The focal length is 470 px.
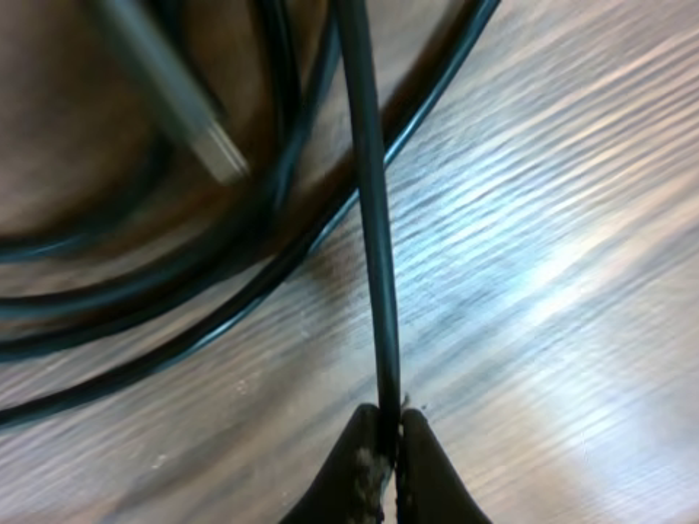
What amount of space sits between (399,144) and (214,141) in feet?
0.12

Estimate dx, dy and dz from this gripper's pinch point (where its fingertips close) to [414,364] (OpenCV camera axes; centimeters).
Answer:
(0.9, -0.6, 3.2)

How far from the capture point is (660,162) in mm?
100

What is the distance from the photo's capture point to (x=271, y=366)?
4.78 inches

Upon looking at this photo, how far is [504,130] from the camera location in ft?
0.30

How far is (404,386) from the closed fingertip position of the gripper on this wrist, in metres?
0.04

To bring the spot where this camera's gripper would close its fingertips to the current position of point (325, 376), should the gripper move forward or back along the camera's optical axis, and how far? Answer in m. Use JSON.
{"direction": "forward", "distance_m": 0.030}

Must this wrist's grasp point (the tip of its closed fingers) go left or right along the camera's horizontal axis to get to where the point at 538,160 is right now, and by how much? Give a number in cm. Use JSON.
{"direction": "right", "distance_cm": 3.2}

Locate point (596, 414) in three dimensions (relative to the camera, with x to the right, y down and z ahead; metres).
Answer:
(0.081, 0.050, 0.148)

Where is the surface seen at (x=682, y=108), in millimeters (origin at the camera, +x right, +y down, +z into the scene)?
(70, -33, 93)

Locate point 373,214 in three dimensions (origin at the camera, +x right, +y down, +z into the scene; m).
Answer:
(0.005, -0.009, 0.091)

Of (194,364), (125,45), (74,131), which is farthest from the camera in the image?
(194,364)

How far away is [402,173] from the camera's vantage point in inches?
3.80

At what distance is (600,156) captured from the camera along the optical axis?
0.320 feet

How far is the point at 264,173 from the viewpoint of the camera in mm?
93

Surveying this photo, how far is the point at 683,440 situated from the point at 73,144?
0.677 ft

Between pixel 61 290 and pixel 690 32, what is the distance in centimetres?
13.7

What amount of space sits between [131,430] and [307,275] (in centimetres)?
6.6

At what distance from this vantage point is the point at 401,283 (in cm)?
11.1

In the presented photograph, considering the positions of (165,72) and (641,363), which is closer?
(165,72)

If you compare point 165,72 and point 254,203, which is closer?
point 165,72

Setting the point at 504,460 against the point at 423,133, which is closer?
the point at 423,133

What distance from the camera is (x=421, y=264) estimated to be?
0.11m

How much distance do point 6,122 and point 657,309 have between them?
0.15 m

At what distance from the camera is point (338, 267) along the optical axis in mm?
107

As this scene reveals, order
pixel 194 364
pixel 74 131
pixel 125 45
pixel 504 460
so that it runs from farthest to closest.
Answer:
pixel 504 460, pixel 194 364, pixel 74 131, pixel 125 45
